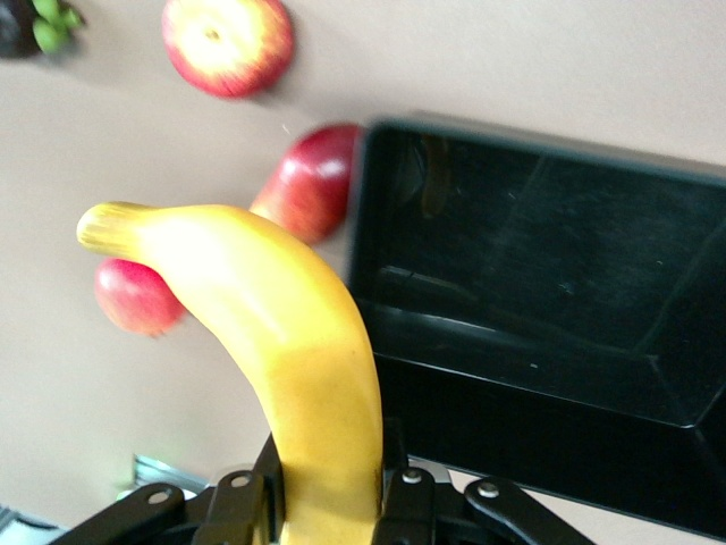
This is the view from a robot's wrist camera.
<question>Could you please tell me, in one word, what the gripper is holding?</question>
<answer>Banana</answer>
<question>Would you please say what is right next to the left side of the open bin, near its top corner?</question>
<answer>A shiny red fruit is right next to the bin there.</answer>
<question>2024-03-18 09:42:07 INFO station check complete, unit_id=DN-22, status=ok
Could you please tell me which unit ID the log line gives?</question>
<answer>The unit ID in the log line is DN-22.</answer>
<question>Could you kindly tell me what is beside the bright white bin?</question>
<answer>The bin is actually black rather than white, and there is red fruit beside it.</answer>
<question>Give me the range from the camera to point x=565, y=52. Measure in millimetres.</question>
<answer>277</answer>
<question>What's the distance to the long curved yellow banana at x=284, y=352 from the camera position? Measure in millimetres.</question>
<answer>108</answer>
